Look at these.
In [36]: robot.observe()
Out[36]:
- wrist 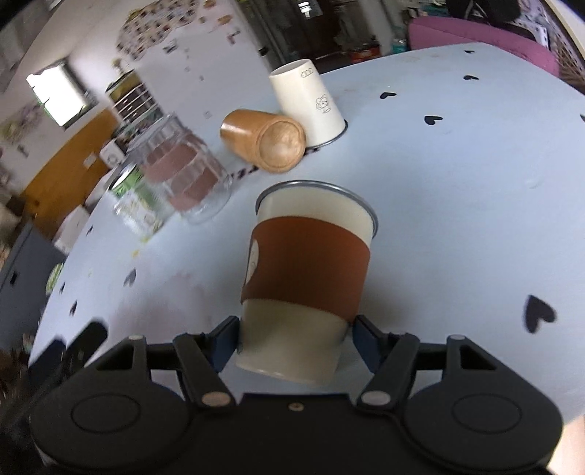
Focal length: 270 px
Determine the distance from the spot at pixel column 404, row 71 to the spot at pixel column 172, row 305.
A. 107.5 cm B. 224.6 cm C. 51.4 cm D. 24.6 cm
C.
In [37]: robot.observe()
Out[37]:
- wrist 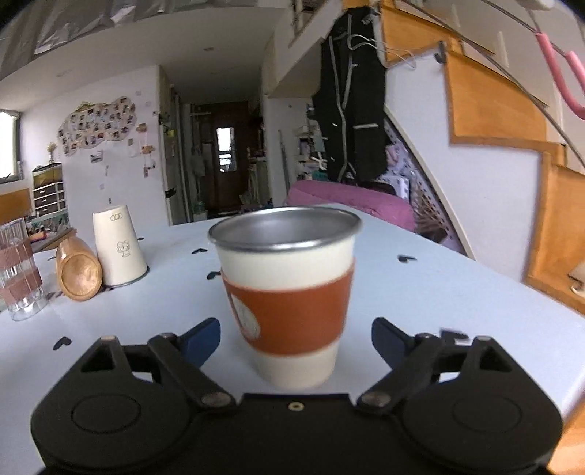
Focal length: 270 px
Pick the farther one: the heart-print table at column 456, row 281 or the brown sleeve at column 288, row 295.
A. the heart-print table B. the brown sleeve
A.
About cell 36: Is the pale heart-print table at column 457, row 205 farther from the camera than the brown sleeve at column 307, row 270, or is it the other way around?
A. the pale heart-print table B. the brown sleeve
A.
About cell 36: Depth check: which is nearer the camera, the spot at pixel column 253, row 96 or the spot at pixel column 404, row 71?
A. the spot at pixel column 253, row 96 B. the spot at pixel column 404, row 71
B.
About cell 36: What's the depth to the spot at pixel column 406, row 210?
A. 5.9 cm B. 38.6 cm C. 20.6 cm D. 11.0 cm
C.
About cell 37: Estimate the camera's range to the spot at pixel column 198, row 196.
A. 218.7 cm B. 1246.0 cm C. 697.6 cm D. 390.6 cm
D.
